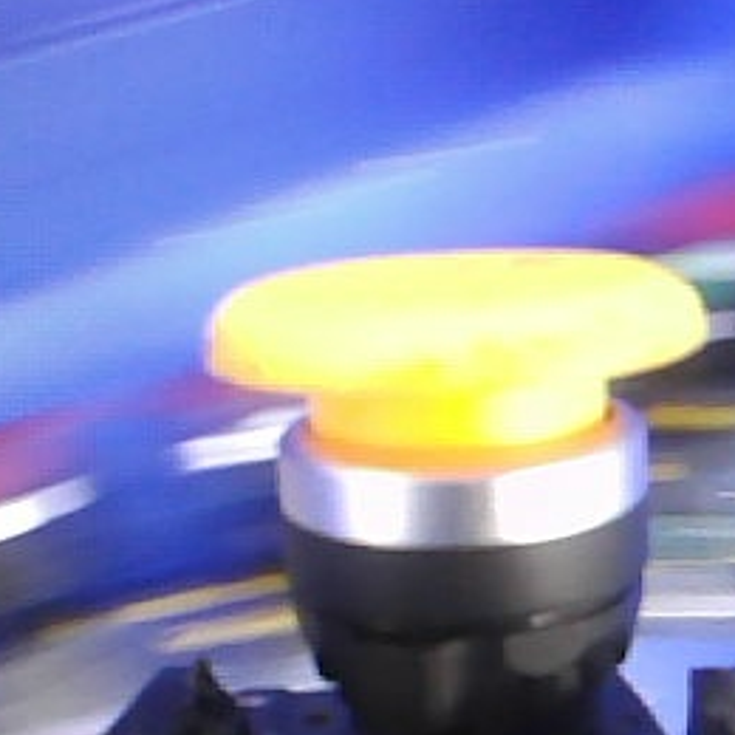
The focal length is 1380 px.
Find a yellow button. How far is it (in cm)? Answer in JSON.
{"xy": [422, 354], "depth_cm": 8.9}
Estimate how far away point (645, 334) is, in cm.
9.3
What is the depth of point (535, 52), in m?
0.326
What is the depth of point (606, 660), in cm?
10.1
